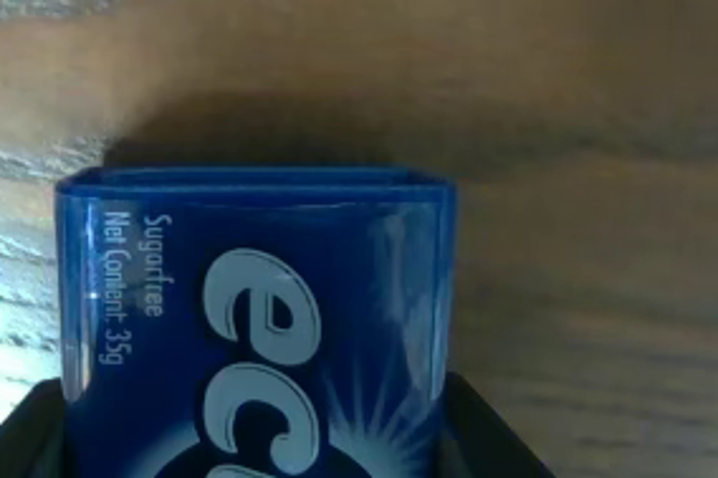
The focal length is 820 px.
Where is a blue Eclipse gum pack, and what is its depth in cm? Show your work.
Position in the image: (259, 276)
Edge pixels: (64, 384), (441, 384)
Apparent size = 441 - 64 = 377 px
Physical size ≈ 3.5 cm
Distance = focal length × physical size / apparent size = 820 × 3.5 / 377 = 7.6 cm
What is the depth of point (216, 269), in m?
0.073
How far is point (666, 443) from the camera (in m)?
0.099
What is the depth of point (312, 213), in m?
0.072
